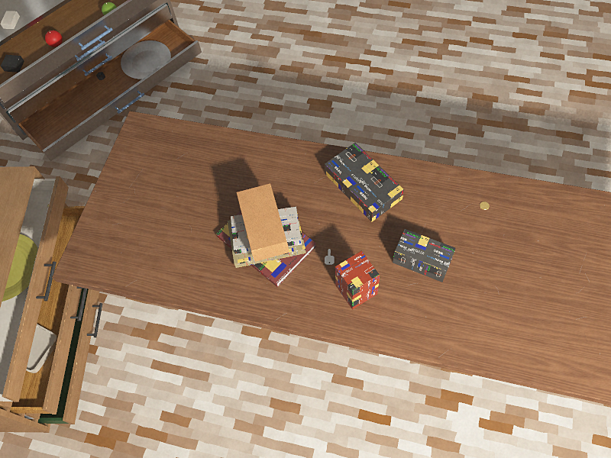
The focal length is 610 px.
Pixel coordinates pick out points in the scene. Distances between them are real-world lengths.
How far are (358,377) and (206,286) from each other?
821mm

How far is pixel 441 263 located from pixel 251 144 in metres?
0.614

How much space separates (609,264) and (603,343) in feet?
0.645

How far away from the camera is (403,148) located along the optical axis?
2484 millimetres

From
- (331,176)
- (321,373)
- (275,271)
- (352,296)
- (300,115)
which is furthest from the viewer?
(300,115)

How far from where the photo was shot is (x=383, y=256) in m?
1.474

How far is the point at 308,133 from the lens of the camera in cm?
254.9

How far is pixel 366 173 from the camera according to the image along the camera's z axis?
1.526 meters

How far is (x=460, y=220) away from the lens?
4.943ft

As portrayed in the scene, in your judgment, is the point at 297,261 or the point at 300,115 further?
the point at 300,115

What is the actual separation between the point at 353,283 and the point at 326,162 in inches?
14.57

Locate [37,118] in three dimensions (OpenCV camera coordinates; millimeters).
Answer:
(-1170, -482, 2649)

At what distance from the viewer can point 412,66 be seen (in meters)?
2.678

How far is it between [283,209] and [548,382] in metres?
0.711

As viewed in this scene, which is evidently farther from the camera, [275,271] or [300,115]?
[300,115]

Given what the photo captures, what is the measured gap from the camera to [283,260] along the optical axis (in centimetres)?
146.7

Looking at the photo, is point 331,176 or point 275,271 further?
point 331,176

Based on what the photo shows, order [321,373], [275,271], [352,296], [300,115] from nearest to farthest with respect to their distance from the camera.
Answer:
[352,296] < [275,271] < [321,373] < [300,115]

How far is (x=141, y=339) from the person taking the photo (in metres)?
2.180

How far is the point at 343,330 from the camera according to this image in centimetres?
139.6

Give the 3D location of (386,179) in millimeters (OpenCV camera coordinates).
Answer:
(201, -123, 1515)

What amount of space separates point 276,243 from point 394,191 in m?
0.339

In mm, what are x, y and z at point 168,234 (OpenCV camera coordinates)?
(-348, 15, 1539)
